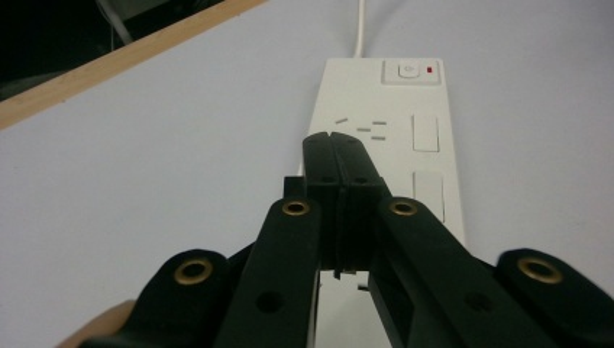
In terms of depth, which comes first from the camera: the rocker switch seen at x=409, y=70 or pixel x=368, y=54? the rocker switch seen at x=409, y=70
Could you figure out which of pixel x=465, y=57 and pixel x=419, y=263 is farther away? pixel x=465, y=57
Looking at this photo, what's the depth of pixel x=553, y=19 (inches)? 11.1 inches
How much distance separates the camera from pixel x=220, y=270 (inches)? 2.4 inches
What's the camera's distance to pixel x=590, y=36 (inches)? 10.2 inches
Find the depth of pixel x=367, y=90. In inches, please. 8.5 inches
